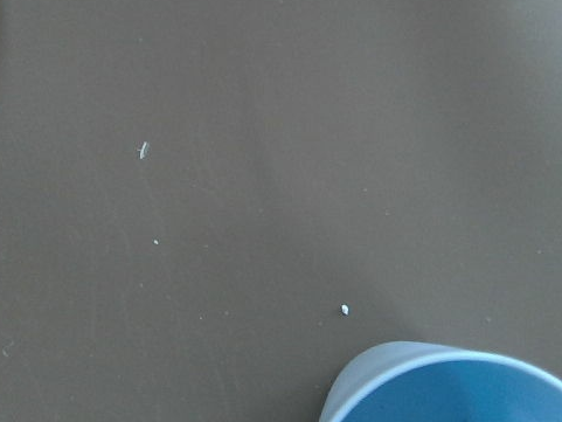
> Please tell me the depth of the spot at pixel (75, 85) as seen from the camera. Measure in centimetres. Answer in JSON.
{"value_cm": 22.0}
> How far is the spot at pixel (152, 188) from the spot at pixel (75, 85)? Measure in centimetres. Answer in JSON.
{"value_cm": 5.3}
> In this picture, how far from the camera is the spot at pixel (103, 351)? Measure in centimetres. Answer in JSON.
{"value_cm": 20.8}
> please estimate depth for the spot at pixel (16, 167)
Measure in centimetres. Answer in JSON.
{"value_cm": 21.7}
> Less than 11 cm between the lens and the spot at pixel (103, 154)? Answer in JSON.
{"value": false}
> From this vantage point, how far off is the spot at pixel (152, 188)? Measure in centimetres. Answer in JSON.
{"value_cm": 21.4}
